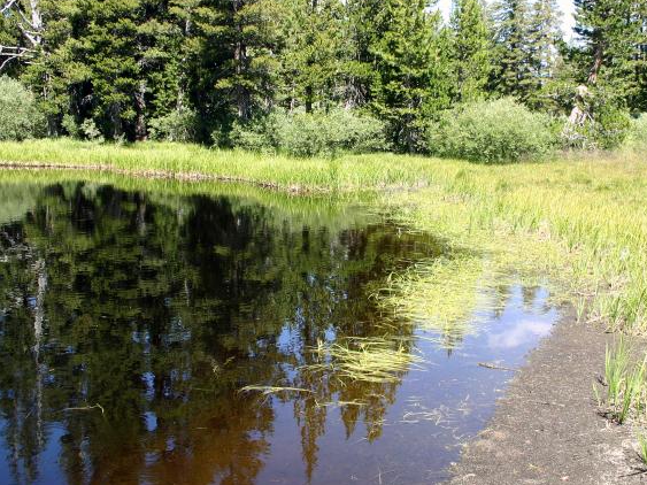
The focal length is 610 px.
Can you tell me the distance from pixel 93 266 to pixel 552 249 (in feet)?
33.2

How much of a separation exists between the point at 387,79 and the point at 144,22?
16.4 meters

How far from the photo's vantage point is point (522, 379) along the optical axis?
285 inches

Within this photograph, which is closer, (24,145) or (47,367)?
(47,367)

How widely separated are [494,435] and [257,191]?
872 inches

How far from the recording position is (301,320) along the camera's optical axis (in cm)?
987

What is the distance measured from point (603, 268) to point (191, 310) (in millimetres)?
7517

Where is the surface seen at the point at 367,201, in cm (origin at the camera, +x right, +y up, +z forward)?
(167, 155, 2297)

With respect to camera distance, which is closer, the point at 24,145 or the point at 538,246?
the point at 538,246

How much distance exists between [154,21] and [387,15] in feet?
48.3

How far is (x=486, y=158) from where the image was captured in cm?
3205

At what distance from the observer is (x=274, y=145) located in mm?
34684

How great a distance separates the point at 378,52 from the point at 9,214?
23.0m

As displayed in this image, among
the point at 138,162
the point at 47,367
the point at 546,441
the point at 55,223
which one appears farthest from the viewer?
the point at 138,162

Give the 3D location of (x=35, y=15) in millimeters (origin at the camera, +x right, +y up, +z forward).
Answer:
(-19794, 15661, 42920)

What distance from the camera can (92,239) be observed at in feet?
54.1

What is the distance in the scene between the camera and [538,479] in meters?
5.10

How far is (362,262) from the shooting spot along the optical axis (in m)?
13.6

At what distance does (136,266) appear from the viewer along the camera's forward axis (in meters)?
13.7

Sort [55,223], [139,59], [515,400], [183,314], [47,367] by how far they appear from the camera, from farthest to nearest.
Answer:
1. [139,59]
2. [55,223]
3. [183,314]
4. [47,367]
5. [515,400]

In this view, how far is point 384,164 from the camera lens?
1102 inches

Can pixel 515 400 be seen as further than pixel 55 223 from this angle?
No

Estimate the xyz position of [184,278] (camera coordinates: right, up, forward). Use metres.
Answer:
(-2.80, -0.73, 12.65)
